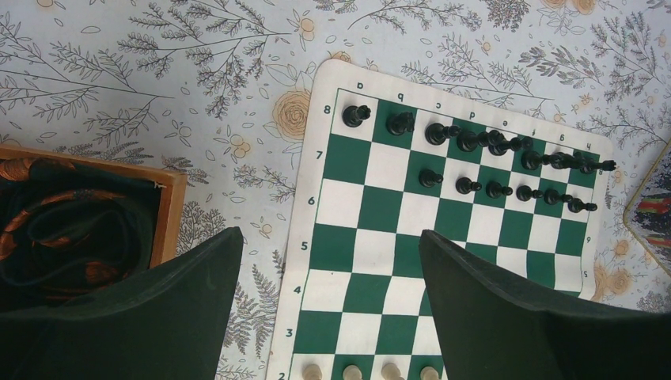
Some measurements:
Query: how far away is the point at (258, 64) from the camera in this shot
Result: 0.259 meters
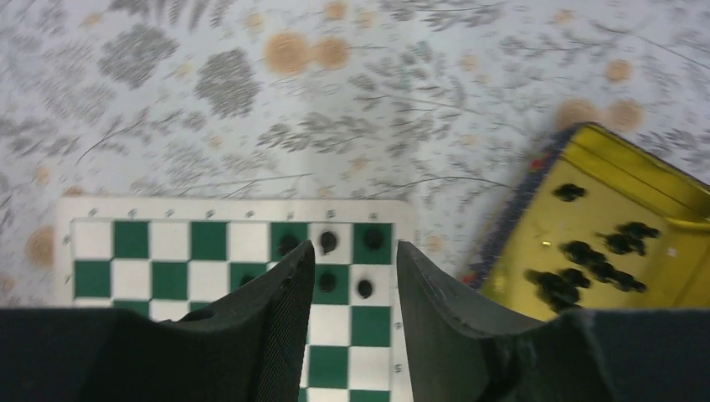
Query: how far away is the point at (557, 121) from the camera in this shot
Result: 0.313 meters
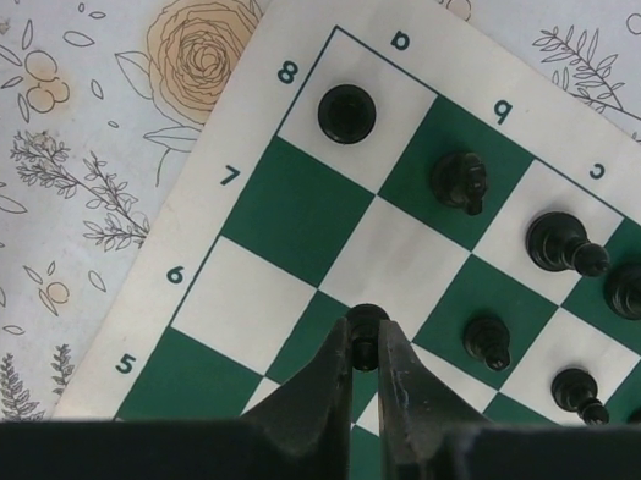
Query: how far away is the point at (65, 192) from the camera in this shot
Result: 0.178 meters
